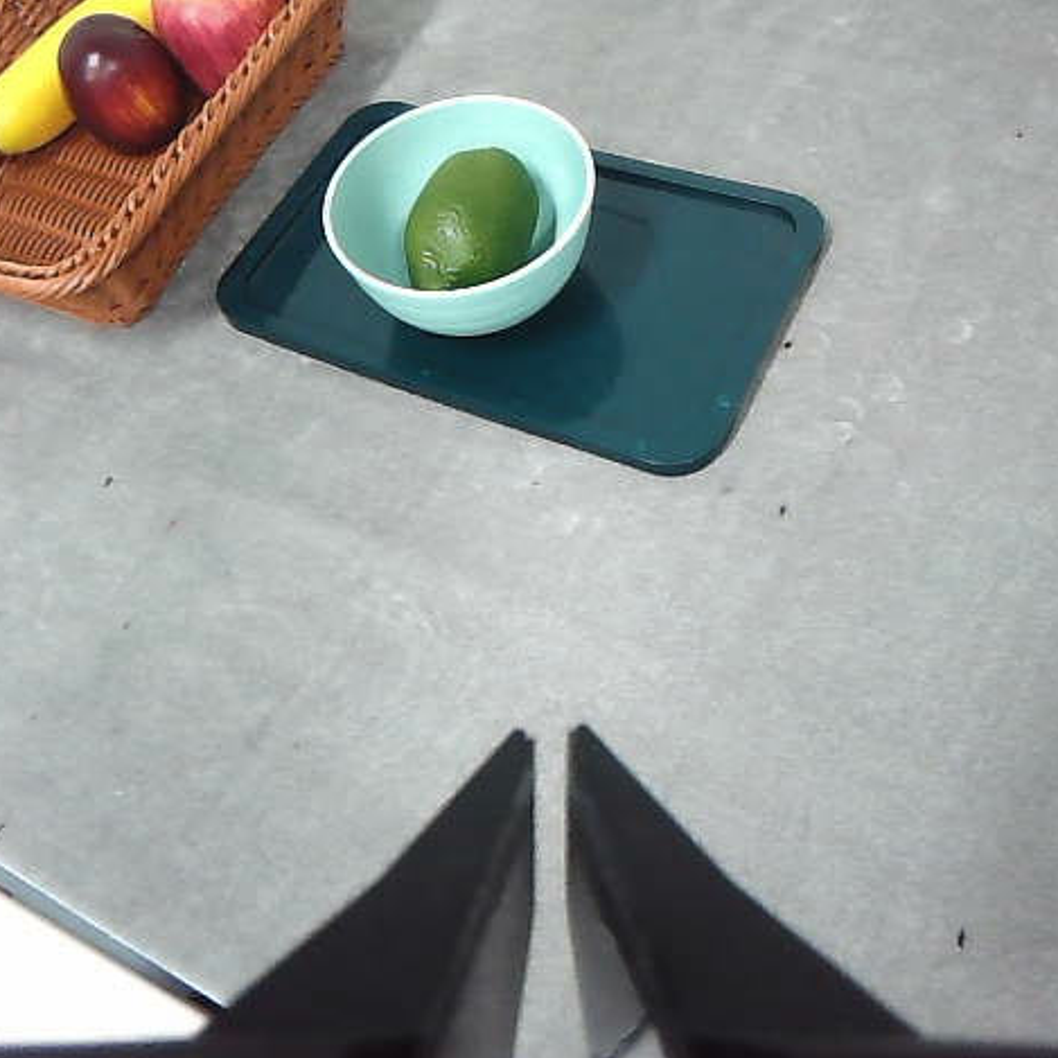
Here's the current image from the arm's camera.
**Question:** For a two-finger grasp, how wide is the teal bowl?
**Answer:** It measures about 0.116 m.

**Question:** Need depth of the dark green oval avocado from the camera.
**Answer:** Somewhere near 0.438 m.

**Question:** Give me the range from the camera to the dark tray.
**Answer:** The depth is 0.459 m.

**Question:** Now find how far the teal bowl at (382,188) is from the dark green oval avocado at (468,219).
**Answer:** I get 0.053 m.

